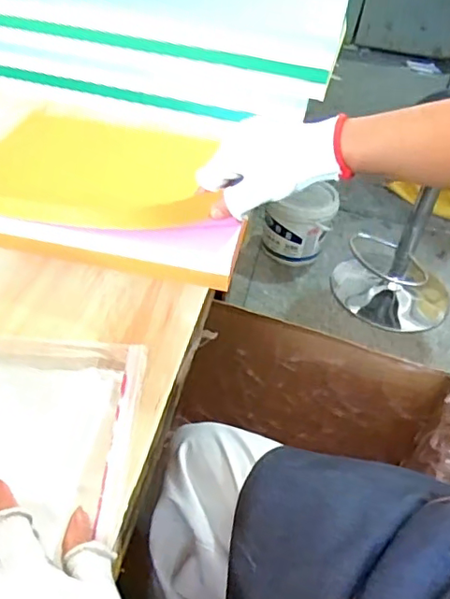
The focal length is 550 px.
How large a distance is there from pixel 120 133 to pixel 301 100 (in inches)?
10.55

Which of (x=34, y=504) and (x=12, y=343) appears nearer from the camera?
(x=34, y=504)

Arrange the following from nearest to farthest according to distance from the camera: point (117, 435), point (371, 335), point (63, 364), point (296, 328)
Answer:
point (117, 435)
point (63, 364)
point (296, 328)
point (371, 335)

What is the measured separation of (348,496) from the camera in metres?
0.473

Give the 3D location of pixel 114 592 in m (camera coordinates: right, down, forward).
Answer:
(-0.064, 0.169, 0.310)

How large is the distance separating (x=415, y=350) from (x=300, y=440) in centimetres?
61.2

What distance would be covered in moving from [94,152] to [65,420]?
35.5 centimetres

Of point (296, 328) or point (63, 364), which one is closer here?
point (63, 364)

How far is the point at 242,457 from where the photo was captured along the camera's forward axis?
542 millimetres

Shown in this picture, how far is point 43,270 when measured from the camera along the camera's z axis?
55.7 cm

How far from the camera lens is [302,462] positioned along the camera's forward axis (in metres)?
0.525

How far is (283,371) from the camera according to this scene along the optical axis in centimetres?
107.8

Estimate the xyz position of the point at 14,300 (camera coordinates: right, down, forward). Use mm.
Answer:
(-198, 1, 511)

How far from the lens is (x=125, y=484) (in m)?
0.383

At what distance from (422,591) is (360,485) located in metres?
0.106

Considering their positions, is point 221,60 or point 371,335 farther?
point 371,335

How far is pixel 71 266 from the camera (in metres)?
0.567

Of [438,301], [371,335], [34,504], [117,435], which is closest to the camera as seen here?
[34,504]

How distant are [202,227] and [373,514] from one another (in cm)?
29.4

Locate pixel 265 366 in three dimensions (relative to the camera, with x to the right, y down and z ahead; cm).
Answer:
(7.9, 13.3, 108.8)

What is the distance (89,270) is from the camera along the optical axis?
56.8 centimetres

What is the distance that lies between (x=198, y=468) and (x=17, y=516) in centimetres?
23.6

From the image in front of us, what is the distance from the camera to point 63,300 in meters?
0.527
